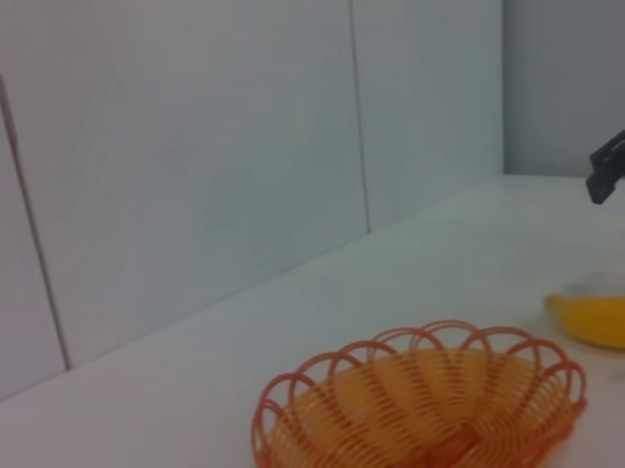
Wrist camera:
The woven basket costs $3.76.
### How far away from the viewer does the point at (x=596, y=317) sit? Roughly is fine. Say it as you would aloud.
forty-one centimetres

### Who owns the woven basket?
Can't tell from the photo.

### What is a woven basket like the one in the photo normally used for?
It is normally used for holding or carrying things such as fruit or bread.

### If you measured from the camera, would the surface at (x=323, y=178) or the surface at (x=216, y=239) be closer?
the surface at (x=216, y=239)

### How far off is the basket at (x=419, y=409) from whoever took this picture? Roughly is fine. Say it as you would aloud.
thirty-three centimetres

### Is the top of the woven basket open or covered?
Open

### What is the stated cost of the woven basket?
$3.76

